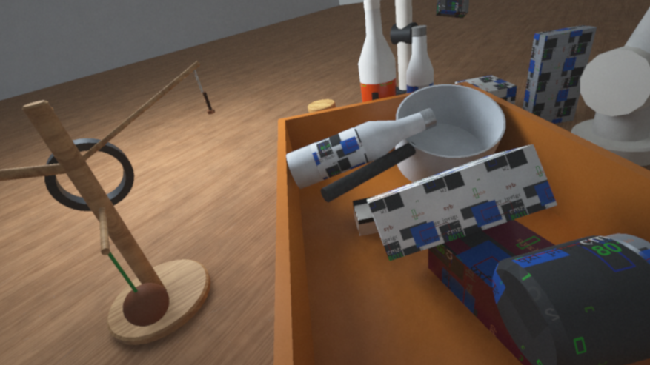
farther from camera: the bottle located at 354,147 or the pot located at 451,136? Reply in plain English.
Comparing the bottle located at 354,147 with the pot located at 451,136, the object at greater depth is the pot.
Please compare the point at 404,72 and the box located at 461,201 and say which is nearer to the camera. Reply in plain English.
Between the point at 404,72 and the box located at 461,201, the one that comes first in depth is the box located at 461,201.
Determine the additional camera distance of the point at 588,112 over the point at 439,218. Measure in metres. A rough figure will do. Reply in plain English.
The range offset of the point at 588,112 beyond the point at 439,218 is 0.41 meters.
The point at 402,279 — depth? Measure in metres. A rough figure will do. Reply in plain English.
The z-distance from the camera to the point at 402,279 is 0.42 meters.
